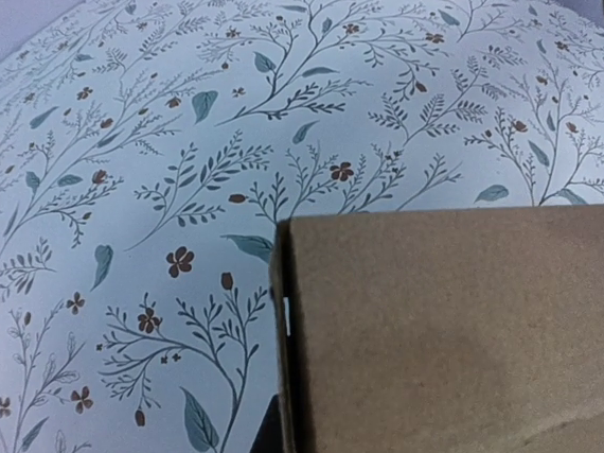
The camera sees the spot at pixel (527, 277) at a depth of 6.1 cm.
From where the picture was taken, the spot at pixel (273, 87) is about 24.8 cm away.
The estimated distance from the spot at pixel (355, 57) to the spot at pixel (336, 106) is 6.1 cm.
